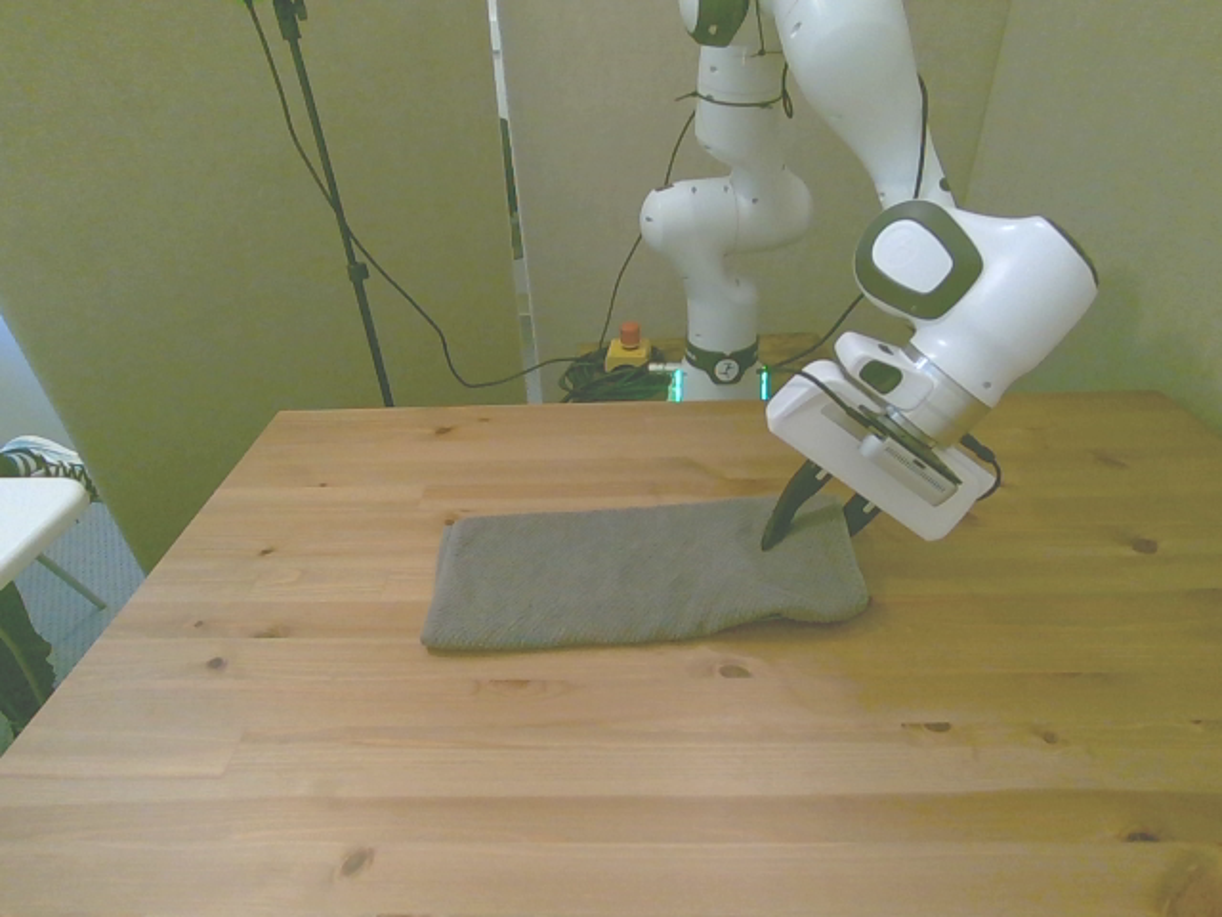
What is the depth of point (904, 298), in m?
0.604
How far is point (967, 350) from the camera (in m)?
0.581
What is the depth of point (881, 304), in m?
0.636
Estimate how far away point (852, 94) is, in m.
0.685
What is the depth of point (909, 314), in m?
0.610
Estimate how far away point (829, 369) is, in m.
0.613
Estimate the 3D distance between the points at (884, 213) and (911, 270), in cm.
6.3
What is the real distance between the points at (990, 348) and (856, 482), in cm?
15.2
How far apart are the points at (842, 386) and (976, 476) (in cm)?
14.7
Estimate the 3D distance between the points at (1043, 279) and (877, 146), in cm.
25.1
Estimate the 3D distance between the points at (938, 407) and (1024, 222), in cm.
15.1
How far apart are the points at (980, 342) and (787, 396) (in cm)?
15.0
